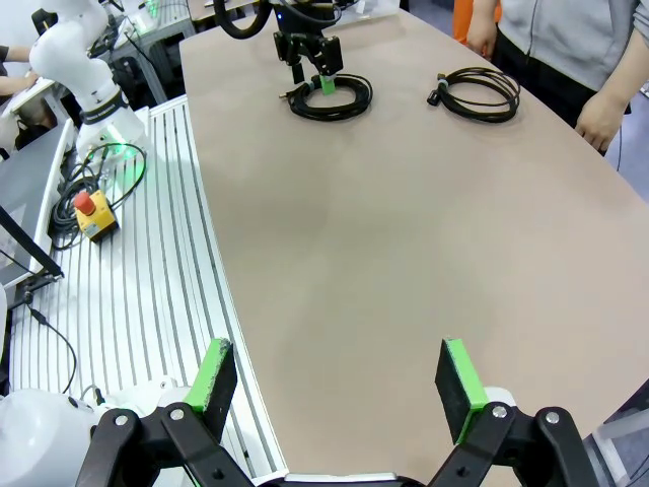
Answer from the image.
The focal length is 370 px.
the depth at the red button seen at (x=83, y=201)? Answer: about 61.4 cm
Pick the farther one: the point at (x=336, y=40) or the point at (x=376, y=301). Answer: the point at (x=336, y=40)
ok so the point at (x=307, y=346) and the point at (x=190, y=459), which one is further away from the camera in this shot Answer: the point at (x=307, y=346)
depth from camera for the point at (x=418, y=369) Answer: about 33.6 cm
